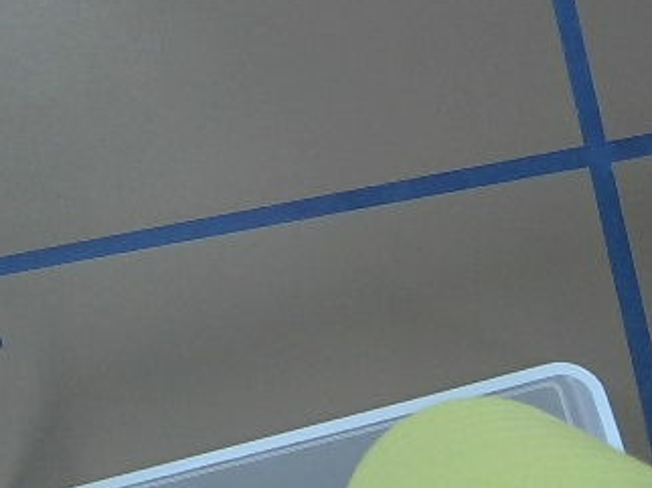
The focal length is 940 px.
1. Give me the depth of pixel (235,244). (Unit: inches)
18.6in
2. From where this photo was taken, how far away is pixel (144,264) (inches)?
19.0in
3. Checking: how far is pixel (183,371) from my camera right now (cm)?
47.6cm
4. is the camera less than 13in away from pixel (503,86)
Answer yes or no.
no
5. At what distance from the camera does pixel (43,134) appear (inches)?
19.6in
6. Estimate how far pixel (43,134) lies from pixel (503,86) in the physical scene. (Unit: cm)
24.2cm
